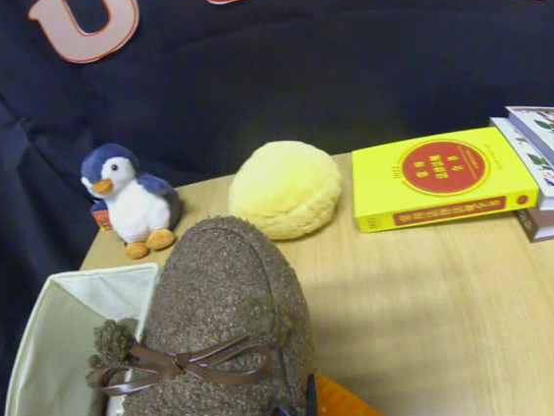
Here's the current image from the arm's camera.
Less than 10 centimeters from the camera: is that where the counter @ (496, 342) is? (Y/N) N
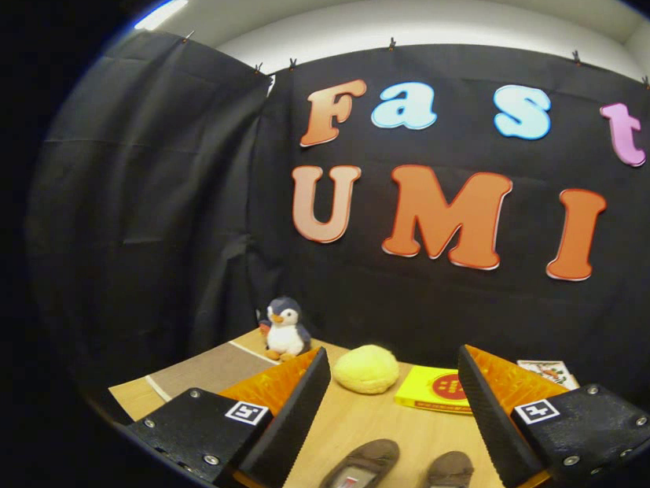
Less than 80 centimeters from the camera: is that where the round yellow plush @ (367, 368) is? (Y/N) Y
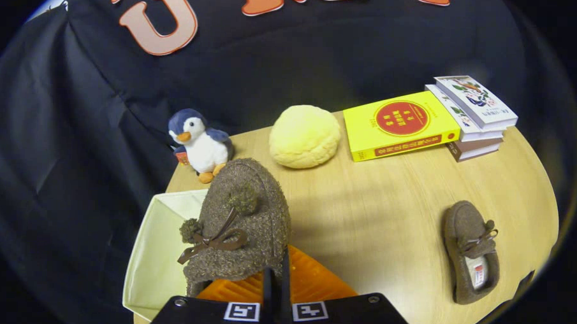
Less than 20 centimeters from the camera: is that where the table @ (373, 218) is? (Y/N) N
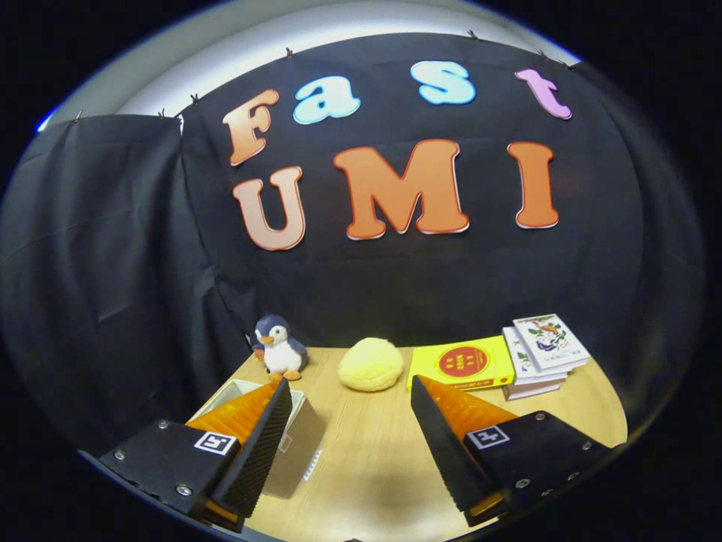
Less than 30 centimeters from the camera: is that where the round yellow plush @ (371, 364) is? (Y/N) N
